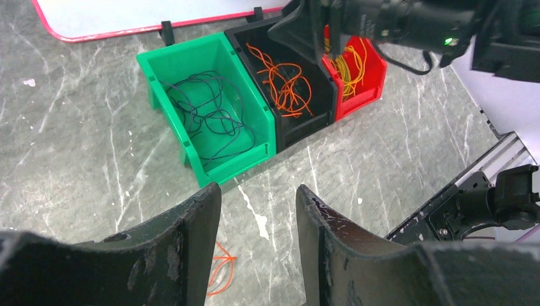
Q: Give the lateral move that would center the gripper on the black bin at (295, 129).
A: Roughly 0.042 m right.
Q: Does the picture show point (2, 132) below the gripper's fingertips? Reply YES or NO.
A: NO.
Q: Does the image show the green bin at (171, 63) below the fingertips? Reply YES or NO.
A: NO.
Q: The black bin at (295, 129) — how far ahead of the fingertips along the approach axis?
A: About 0.205 m, forward only.
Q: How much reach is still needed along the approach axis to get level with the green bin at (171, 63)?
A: I'd say 0.236 m.
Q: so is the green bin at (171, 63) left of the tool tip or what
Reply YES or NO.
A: YES
